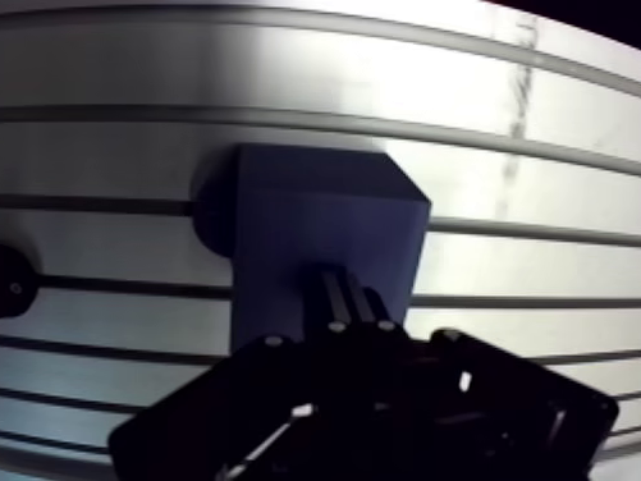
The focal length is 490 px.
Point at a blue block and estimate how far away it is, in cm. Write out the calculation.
Position in the image: (334, 209)
Opposite edges: (235, 246), (419, 255)
Size in the image = sqrt((419 - 235)^2 + (255 - 246)^2) = 184 px
Real size: about 7.2 cm
Depth = focal length * real size / size in the image = 490 * 7.2 / 184 = 19.2 cm
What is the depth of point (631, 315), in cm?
28.9
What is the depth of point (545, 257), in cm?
26.6
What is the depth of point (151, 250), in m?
0.27
